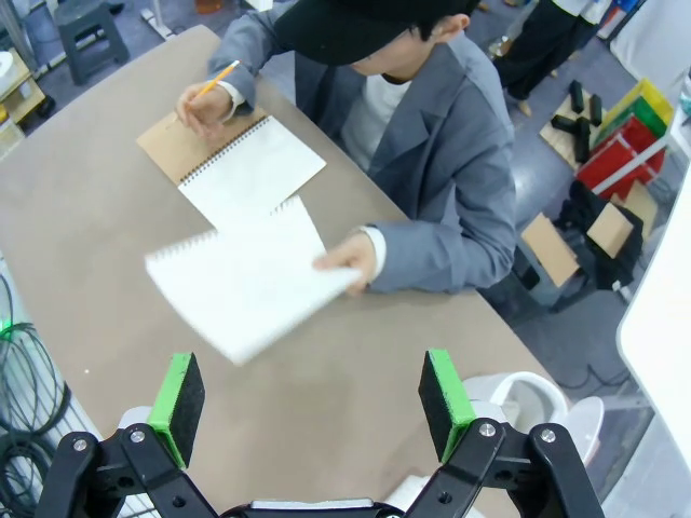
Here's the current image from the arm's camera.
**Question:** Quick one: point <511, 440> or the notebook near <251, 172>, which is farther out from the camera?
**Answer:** notebook near <251, 172>

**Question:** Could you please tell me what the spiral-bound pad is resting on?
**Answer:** The spiral-bound pad is resting on the table.

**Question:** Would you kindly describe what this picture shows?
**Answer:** A person in a dark cap and a grey-blue jacket sits at a table with a pencil in one hand and loose white paper in the other, in front of a gripper with black and green fingers.

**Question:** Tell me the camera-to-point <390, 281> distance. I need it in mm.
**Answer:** 519

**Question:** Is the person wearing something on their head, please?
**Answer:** Yes, the person is wearing a dark cap.

